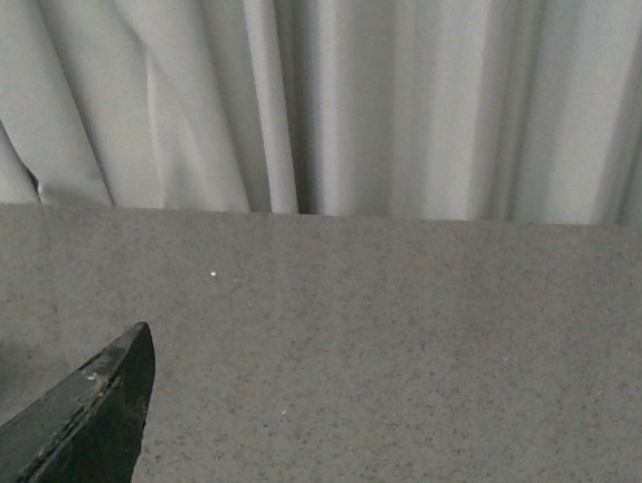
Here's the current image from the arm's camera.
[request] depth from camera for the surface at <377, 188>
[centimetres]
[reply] About 69.0 cm.
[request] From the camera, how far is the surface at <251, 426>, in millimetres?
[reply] About 442 mm.
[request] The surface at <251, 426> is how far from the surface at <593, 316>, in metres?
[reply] About 0.301 m.
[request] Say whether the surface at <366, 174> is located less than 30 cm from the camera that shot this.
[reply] No.
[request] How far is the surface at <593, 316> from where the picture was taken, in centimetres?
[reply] About 52.6 cm.
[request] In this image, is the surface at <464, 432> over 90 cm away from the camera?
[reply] No.
